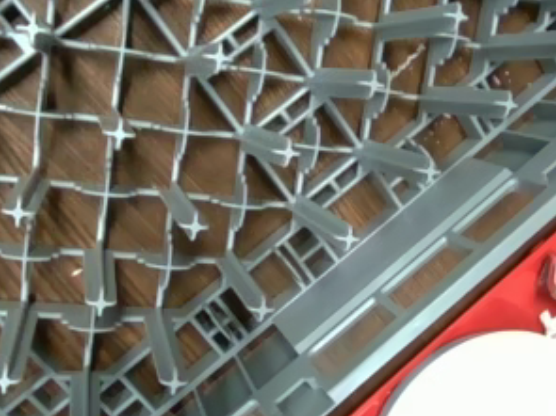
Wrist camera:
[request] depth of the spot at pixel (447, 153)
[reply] It's roughly 402 mm from the lens.
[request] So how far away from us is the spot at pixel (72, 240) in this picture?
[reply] Close to 344 mm.
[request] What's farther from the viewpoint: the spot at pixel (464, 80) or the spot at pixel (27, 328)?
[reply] The spot at pixel (464, 80).
